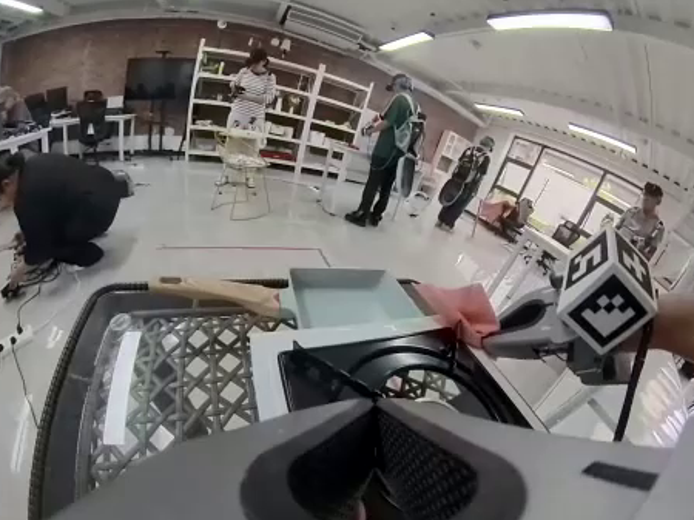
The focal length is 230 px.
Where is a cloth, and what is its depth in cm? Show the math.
Location: (457, 307)
Edge pixels: (443, 322), (480, 285)
Span in pixels = √((480 - 443)² + (322 - 285)²) = 52 px
Real span ≈ 6.8 cm
Depth = focal length · real span / span in pixels = 230 · 6.8 / 52 = 30.1 cm
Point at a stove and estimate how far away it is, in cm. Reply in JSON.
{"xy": [343, 341], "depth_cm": 22.2}
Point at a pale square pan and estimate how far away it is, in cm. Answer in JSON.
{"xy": [343, 300], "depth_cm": 40.8}
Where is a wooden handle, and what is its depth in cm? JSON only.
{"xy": [218, 290], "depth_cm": 25.2}
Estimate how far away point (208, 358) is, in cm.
24.5
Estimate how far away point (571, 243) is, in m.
3.483
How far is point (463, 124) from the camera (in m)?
5.041
